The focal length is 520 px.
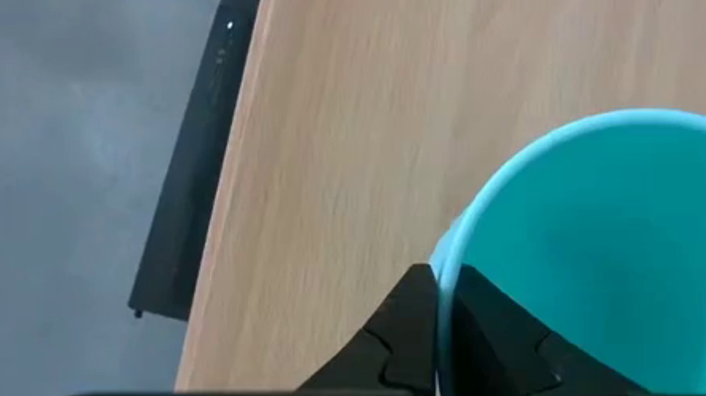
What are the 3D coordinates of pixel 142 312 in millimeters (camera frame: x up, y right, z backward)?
(-246, -449, -1150)

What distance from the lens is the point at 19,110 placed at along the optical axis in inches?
49.68

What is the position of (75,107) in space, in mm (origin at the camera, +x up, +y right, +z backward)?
(208, -633, -1245)

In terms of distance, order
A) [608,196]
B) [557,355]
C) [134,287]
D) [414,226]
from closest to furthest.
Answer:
[557,355]
[608,196]
[414,226]
[134,287]

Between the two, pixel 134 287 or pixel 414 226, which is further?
pixel 134 287

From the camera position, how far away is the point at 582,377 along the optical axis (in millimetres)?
60

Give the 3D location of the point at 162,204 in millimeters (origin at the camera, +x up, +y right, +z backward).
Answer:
(-14, -413, -1173)

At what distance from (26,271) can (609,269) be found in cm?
133.8

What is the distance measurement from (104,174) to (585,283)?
1.24m

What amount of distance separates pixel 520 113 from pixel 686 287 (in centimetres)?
8.9

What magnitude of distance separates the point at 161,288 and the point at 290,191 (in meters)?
1.05

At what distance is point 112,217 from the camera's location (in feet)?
3.92

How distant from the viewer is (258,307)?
0.19 meters

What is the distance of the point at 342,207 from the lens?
19.1 centimetres

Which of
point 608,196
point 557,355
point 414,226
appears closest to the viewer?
point 557,355

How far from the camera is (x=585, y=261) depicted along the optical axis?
13.3 cm

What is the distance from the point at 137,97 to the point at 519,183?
1260mm

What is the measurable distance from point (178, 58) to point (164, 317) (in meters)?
0.59

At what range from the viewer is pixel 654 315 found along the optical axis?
13.0 centimetres

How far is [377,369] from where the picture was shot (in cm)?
6.4

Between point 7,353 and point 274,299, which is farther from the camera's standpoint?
point 7,353

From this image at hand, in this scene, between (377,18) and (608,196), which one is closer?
(608,196)

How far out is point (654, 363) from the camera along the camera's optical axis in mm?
131
